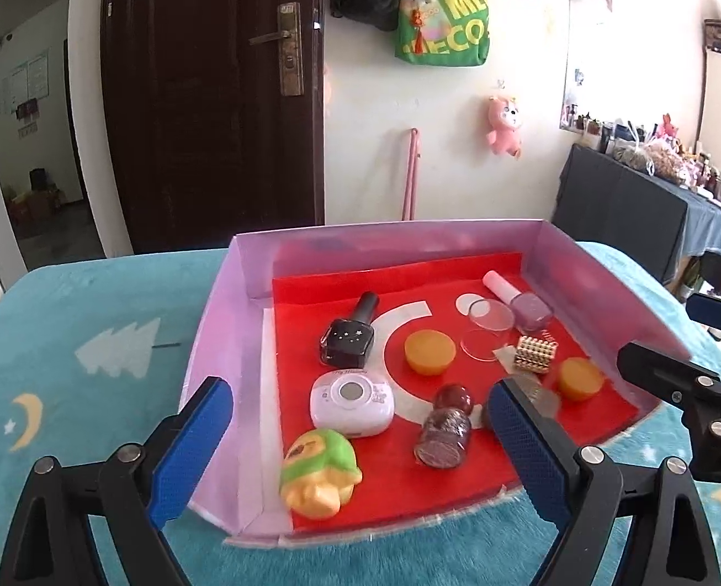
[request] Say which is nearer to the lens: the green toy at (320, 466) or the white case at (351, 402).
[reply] The green toy.
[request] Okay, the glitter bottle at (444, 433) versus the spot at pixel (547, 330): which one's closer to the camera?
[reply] The glitter bottle at (444, 433).
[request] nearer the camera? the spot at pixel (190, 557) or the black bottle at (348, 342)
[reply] The spot at pixel (190, 557).
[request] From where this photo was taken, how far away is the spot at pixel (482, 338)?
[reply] 10.6 inches.
